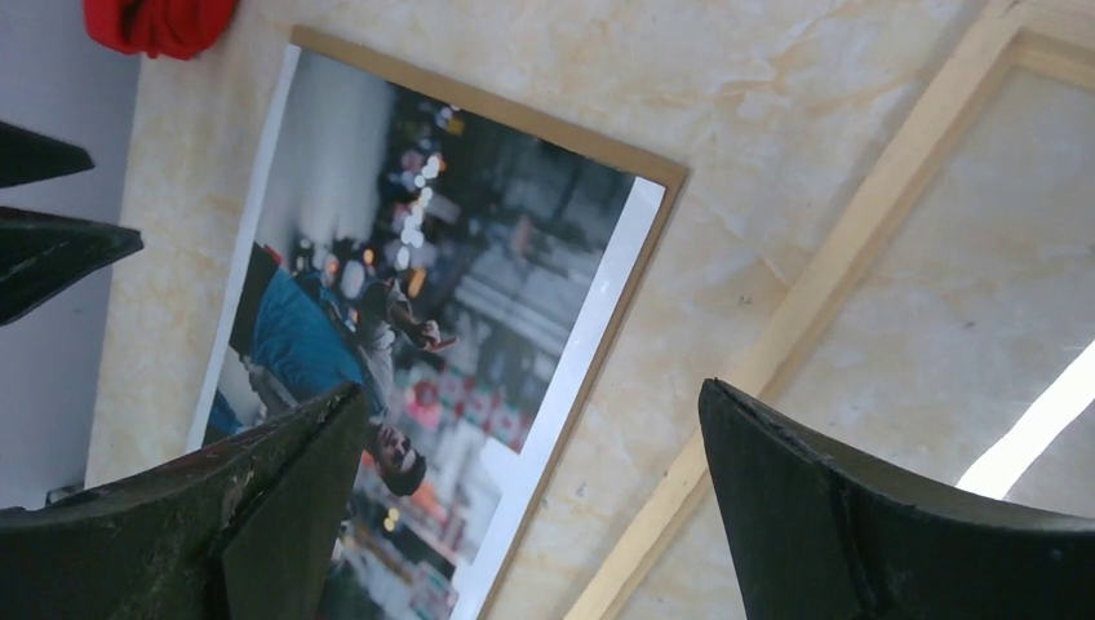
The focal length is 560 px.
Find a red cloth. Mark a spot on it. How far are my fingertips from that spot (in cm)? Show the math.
Where the fingertips would meet: pixel (532, 390), depth ≈ 14.9 cm
Red cloth: pixel (172, 29), depth ≈ 39.8 cm
Forward = object depth − fingertip depth = 39.8 − 14.9 = 24.9 cm
Right of the fingertips ≈ -26.7 cm
Down from the fingertips ≈ -22.6 cm
Distance = √(forward² + right² + down²) = √(24.9² + (-26.7)² + (-22.6)²) = 42.9 cm
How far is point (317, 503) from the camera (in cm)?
11.5
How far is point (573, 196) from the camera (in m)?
0.296
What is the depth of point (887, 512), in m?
0.069
